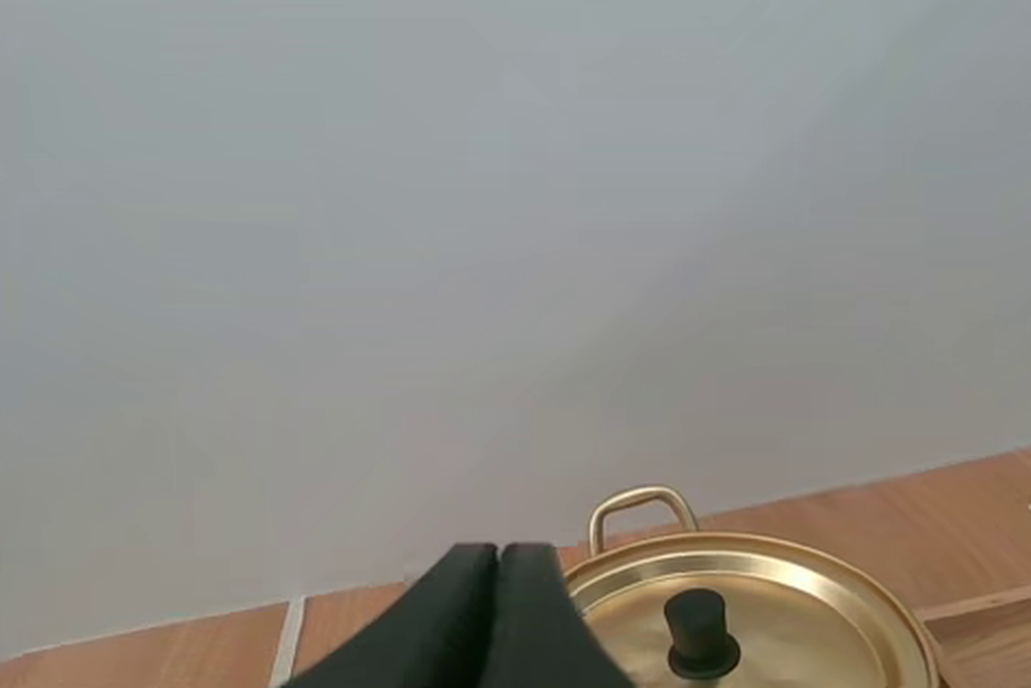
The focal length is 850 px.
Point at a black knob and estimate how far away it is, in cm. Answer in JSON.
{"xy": [704, 654], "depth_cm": 31.2}
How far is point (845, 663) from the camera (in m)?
0.316
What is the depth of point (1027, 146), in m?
0.472
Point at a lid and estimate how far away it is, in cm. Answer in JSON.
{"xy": [758, 639], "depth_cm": 32.7}
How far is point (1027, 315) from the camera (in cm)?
51.6
